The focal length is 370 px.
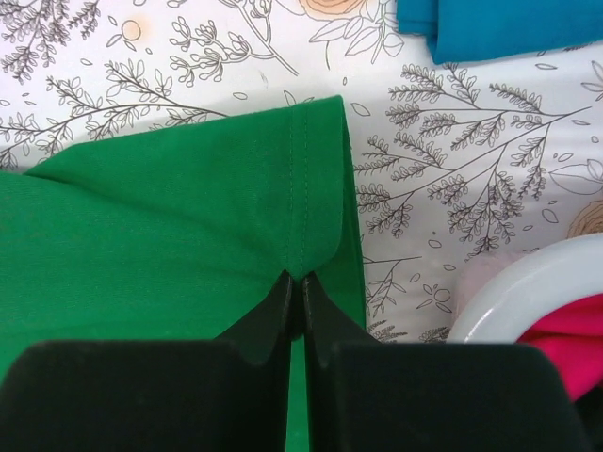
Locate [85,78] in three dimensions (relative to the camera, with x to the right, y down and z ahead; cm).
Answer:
(-10.6, -7.4, 18.0)

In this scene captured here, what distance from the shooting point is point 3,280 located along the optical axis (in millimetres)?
199

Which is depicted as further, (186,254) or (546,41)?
(186,254)

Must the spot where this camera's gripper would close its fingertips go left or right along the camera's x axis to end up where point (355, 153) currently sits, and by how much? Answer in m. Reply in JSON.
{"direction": "right", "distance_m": 0.027}

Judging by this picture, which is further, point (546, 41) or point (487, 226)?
point (487, 226)

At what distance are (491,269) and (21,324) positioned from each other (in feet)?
0.842

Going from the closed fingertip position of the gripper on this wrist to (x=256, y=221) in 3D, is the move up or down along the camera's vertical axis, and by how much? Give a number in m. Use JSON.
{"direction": "up", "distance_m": 0.023}

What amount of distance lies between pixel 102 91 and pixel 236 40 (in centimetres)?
7.2

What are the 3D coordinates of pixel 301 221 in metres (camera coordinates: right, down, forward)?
(0.000, -0.004, 0.158)

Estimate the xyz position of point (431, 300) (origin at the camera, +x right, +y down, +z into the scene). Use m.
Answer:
(0.069, 0.038, 0.197)

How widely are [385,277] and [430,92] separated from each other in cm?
9.3

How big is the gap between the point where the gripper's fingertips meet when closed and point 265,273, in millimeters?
37

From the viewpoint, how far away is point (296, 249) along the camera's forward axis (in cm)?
15.6

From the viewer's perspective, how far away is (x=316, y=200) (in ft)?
0.515

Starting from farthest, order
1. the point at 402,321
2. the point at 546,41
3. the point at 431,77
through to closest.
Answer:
the point at 402,321
the point at 431,77
the point at 546,41

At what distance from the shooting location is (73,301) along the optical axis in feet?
0.667

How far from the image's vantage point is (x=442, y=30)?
14.2 centimetres

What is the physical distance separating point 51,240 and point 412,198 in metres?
0.185

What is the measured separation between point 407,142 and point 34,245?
19.6 centimetres

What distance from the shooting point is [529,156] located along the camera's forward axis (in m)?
0.173

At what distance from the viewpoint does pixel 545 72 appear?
0.536ft

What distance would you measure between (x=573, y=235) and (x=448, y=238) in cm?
6.1

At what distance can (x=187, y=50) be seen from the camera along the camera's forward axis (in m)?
0.173

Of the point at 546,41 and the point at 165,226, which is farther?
the point at 165,226

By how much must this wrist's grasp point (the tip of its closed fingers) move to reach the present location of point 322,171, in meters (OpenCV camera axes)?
(0.010, -0.044, 0.009)

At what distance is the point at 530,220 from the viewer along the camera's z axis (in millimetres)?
181

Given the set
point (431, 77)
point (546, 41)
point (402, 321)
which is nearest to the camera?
point (546, 41)
